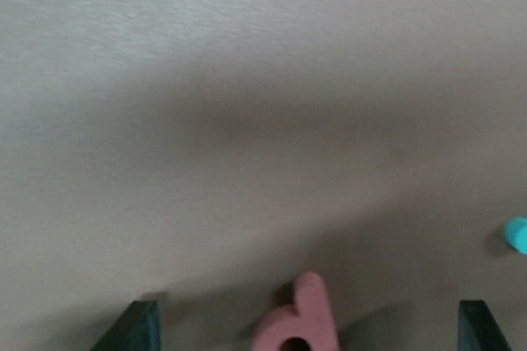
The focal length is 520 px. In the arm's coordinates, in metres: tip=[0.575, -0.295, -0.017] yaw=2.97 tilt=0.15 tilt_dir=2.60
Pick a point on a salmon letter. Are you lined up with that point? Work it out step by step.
Salmon letter: pixel (297, 348)
Going straight down, the gripper lands at: (309, 313)
Gap right in the image ~ -0.004 m
Gap up in the image ~ -0.008 m
Image right, in the arm's axes = (cos(yaw), sin(yaw)) = (cos(2.97), sin(2.97)) = (-0.985, 0.171)
Image up, in the arm's axes = (-sin(yaw), cos(yaw)) = (-0.171, -0.985)
Move = gap right * image right + gap up * image up = -0.004 * (-0.985, 0.171) + (-0.008) * (-0.171, -0.985) = (0.005, 0.007) m
New position = tip + move = (0.575, -0.295) + (0.005, 0.007) = (0.580, -0.288) m
Length of the move = sqrt(0.005**2 + 0.007**2) = 0.009 m
Lined up (within 0.02 m)? 0.009 < 0.02, so yes
